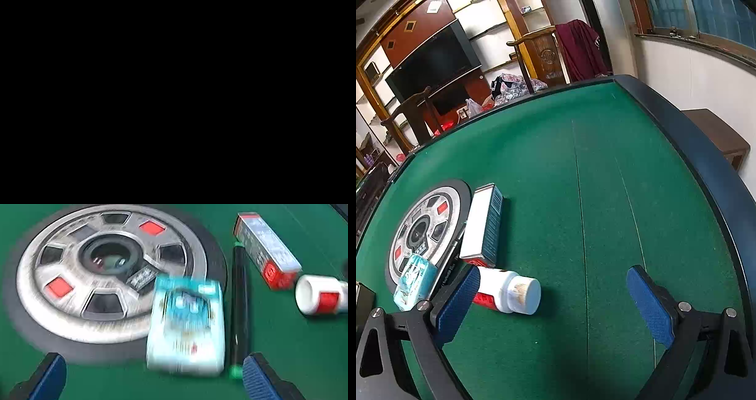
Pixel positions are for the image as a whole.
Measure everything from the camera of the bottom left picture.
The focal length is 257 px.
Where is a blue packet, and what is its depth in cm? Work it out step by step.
Position in the image: (186, 326)
Edges: (150, 321), (224, 330)
Span in pixels = sqrt((224 - 150)**2 + (330 - 321)**2) = 75 px
Actual span ~ 5.6 cm
Depth = focal length * actual span / span in pixels = 257 * 5.6 / 75 = 19.2 cm
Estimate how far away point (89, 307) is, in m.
0.212
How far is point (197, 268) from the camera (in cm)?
25.0
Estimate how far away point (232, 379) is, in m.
0.175
